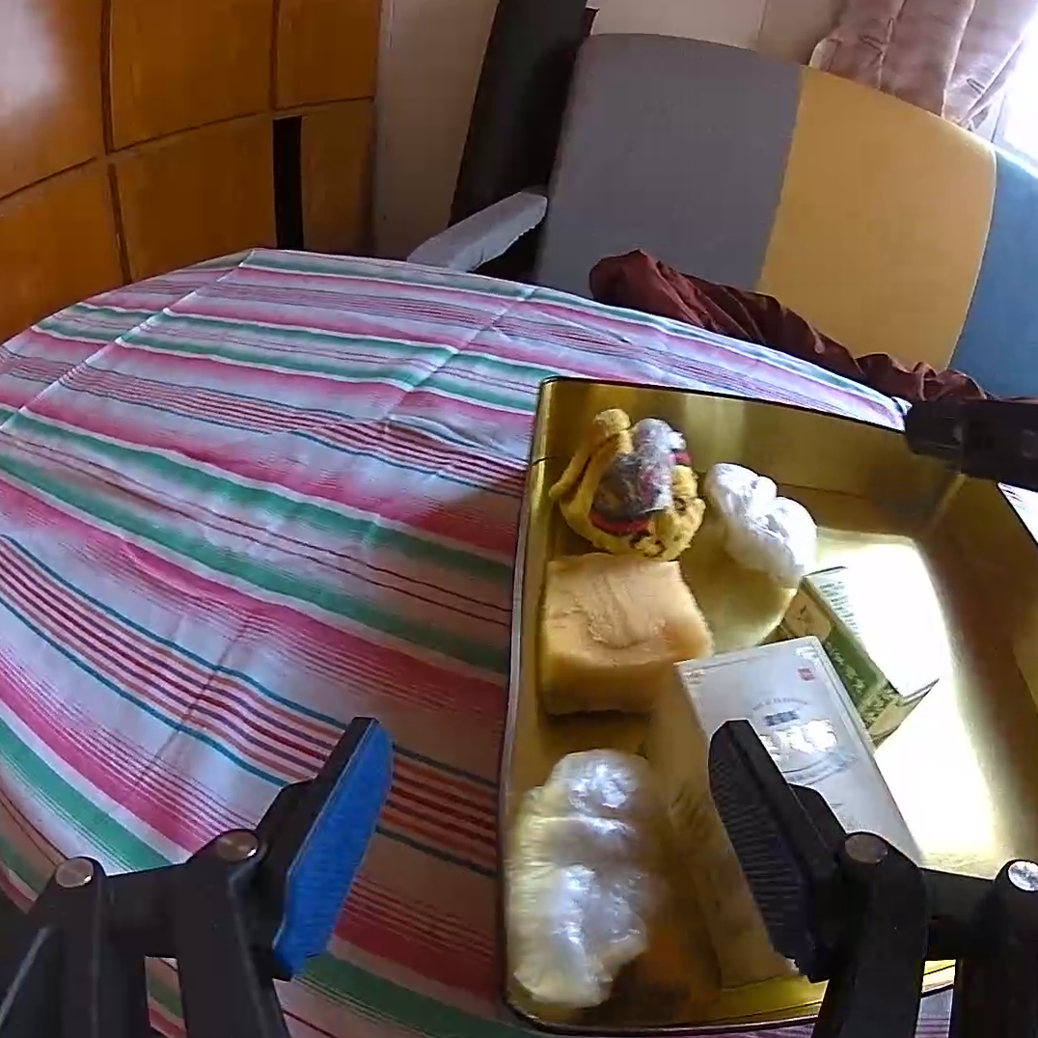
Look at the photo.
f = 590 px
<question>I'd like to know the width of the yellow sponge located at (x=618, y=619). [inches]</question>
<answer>2.2 inches</answer>
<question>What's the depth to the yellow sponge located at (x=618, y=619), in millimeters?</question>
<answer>201 millimeters</answer>
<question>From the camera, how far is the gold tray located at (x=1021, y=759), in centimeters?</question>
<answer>20.8 centimeters</answer>
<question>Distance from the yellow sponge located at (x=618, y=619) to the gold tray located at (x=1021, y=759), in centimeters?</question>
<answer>21.8 centimeters</answer>
